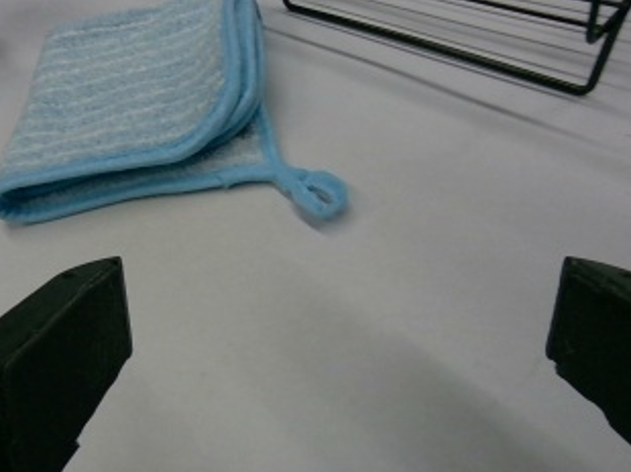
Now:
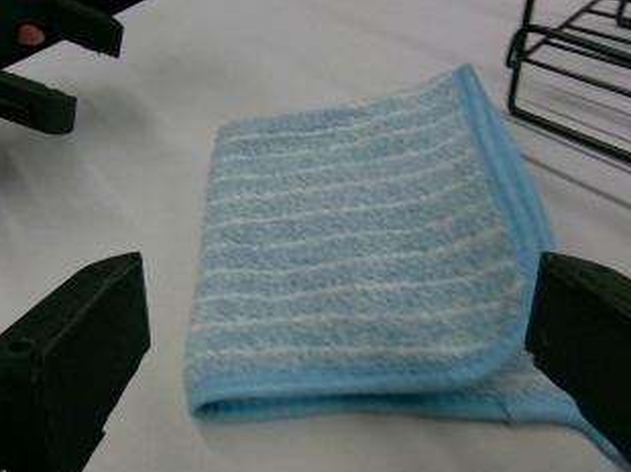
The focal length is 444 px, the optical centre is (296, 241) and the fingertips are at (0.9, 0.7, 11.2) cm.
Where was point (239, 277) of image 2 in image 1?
[42, 123]
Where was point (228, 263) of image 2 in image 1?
[36, 116]
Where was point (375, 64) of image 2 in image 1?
out of view
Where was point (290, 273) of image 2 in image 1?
[82, 118]
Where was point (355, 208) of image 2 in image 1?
[137, 69]
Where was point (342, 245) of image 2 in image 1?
[122, 93]
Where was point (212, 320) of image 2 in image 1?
[15, 150]
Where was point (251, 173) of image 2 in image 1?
[66, 60]
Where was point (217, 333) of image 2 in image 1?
[16, 156]
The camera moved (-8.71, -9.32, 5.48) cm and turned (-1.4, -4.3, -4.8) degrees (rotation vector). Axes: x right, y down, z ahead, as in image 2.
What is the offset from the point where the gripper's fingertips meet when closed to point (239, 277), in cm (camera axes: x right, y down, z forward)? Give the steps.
In image 1: (42, 123)
Lens distortion: small
Without the rotation = (42, 123) rotated by (1.4, 4.3, 4.8) degrees = (94, 97)
Disparity in y = 97 - 277 = -180 px
Pixels from centre = 97 - 241 = -144 px
Depth = (focal length * move down - pixels from centre * move ahead) / disparity = (444 * (-9.32) - (-144) * 5.48) / (-180) = (-4138.08 - (-789.12)) / (-180) = -3348.96 / (-180) = 18.6 cm
Right of the camera = (x - centre x) * depth / focal length = (239 - 296) * 18.6 / 444 = -2.4 cm
Down from the camera = (y - centre y) * depth / focal length = (277 - 241) * 18.6 / 444 = 1.5 cm
Offset = (right, down, depth) - fingertips = (-2.4, 1.5, 18.6) - (0.9, 0.7, 11.2) = (-3.3, 0.8, 7.4) cm
Would closing now pinch that exact spot? no
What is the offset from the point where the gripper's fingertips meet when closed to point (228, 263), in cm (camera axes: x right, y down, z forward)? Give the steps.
In image 1: (36, 116)
Lens distortion: small
Without the rotation = (36, 116) rotated by (1.4, 4.3, 4.8) degrees = (88, 90)
Disparity in y = 90 - 263 = -173 px
Pixels from centre = 90 - 241 = -151 px
Depth = (focal length * move down - pixels from centre * move ahead) / disparity = (444 * (-9.32) - (-151) * 5.48) / (-173) = (-4138.08 - (-827.48)) / (-173) = -3310.6 / (-173) = 19.1 cm
Right of the camera = (x - centre x) * depth / focal length = (228 - 296) * 19.1 / 444 = -2.9 cm
Down from the camera = (y - centre y) * depth / focal length = (263 - 241) * 19.1 / 444 = 0.9 cm
Offset = (right, down, depth) - fingertips = (-2.9, 0.9, 19.1) - (0.9, 0.7, 11.2) = (-3.8, 0.2, 7.9) cm
Would closing now pinch that exact spot? no
